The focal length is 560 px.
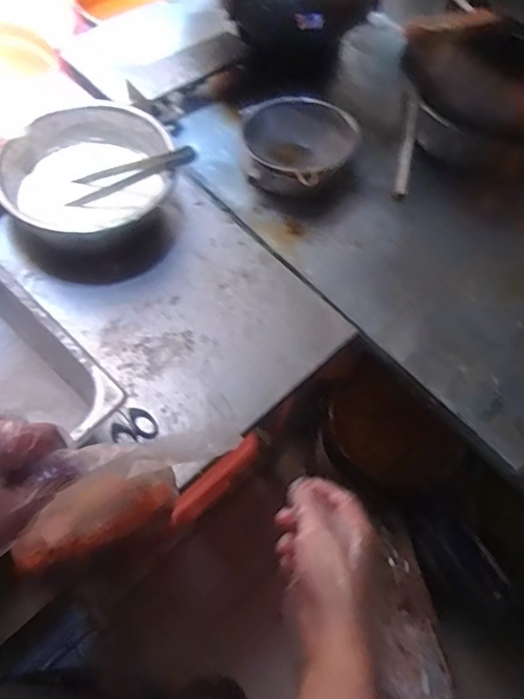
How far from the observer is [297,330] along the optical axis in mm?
845

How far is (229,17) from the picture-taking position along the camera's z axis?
3.298 ft

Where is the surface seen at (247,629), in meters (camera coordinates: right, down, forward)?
(-0.038, 0.666, 1.397)

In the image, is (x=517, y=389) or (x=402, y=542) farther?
(x=402, y=542)

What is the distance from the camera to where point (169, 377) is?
2.553 ft

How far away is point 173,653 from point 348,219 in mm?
1034

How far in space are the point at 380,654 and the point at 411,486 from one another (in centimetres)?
36.8

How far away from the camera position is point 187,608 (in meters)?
1.322

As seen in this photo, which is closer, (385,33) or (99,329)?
(99,329)

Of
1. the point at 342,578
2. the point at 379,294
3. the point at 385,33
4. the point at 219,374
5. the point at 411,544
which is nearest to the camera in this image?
the point at 342,578

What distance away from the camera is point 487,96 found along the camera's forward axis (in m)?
0.886

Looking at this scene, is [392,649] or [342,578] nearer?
[342,578]

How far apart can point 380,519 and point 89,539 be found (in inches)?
36.47

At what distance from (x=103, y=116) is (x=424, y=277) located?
0.587m

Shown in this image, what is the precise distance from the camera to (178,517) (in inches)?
49.39

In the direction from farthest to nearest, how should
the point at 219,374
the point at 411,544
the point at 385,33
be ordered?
the point at 411,544 > the point at 385,33 > the point at 219,374

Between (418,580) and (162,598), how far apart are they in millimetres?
578

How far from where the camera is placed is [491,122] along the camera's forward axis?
2.964 ft

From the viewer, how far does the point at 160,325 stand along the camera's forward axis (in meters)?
0.813

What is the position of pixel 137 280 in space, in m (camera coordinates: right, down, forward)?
(-0.197, -0.110, 0.860)

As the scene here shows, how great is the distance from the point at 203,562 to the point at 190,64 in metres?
1.116

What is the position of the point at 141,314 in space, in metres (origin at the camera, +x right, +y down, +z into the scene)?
(-0.182, -0.053, 0.825)

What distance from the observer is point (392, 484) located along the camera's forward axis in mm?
1308
